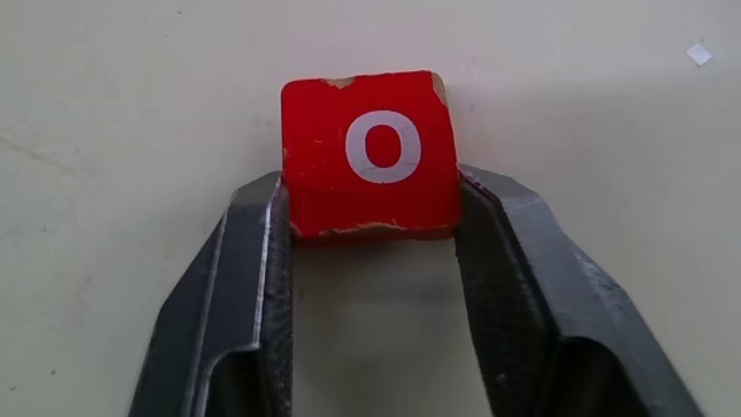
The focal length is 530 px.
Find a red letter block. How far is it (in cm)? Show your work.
Position in the image: (370, 164)
Edge pixels: (282, 162), (455, 152)
Apparent size = sqrt((455 - 282)^2 + (162 - 152)^2) = 173 px
Actual size: about 3.1 cm
Depth = focal length * actual size / apparent size = 530 * 3.1 / 173 = 9.5 cm
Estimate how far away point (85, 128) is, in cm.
11.9
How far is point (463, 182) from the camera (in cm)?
9.2
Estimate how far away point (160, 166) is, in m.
0.115
